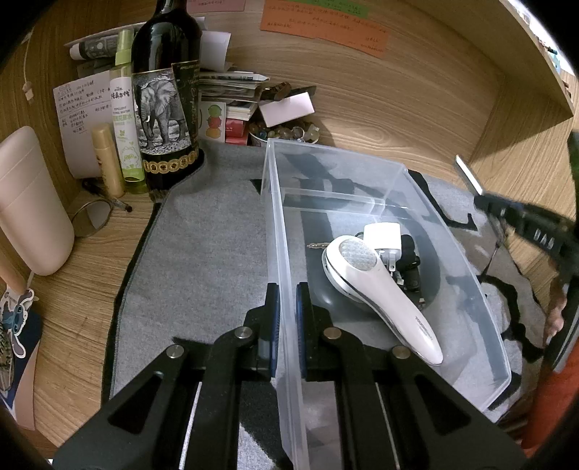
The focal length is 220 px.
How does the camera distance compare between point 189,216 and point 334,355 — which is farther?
point 189,216

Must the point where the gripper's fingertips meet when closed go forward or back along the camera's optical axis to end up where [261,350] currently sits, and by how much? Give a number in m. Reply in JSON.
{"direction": "back", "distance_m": 0.060}

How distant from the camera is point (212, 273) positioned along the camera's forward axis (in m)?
0.18

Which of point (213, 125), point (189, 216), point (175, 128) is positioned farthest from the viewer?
point (213, 125)

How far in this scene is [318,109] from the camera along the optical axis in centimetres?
34.5

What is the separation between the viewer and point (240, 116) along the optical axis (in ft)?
0.82

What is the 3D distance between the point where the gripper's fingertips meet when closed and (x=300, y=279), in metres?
0.06

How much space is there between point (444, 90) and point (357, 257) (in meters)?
0.42

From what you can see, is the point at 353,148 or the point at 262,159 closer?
the point at 262,159

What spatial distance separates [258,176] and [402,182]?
0.18 meters

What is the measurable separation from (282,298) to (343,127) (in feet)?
1.21

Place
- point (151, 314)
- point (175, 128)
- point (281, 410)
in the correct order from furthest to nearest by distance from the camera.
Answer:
1. point (175, 128)
2. point (151, 314)
3. point (281, 410)

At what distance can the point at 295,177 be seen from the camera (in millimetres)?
234

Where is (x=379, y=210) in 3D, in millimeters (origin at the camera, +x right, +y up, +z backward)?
(116, 31, -272)

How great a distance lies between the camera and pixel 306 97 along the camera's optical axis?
0.27m

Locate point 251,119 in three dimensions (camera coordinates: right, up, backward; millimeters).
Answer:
(-55, 163, -285)

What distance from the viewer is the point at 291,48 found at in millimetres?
263

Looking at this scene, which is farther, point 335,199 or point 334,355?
point 335,199

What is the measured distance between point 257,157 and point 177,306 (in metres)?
0.20

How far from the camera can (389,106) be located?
336 mm

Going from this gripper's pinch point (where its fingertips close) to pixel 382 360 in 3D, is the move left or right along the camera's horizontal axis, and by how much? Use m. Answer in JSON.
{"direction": "right", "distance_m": 0.033}

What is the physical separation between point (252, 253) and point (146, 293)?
10.4cm

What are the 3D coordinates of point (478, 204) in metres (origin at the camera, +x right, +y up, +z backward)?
(0.197, 0.031, -0.168)

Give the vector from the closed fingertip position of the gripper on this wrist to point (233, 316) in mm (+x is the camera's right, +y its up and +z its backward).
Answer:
(-43, -29, -29)

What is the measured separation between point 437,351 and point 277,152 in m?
0.24

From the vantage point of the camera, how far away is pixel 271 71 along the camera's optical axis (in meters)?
0.29

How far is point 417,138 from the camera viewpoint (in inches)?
15.03
